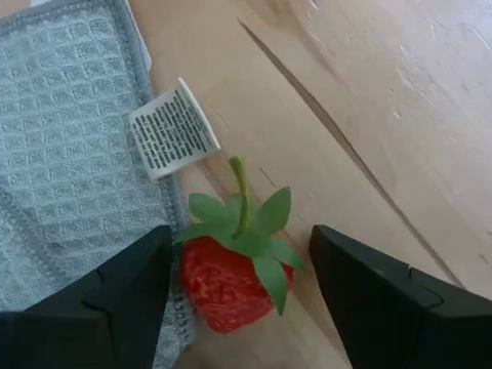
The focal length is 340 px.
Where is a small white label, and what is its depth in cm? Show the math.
Location: (170, 126)
Edge pixels: (154, 99), (186, 164)
Span in the image = √((186 - 154)² + (164 - 99)²) = 72 px
Actual span ≈ 2.4 cm
Depth = focal length × actual span / span in the image = 340 × 2.4 / 72 = 11.3 cm
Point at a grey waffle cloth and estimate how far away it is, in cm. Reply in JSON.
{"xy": [24, 87], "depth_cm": 11.9}
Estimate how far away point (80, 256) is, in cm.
10.8
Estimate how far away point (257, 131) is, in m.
0.114
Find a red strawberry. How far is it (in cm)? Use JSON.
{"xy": [238, 262], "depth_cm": 9.1}
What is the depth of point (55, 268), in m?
0.107
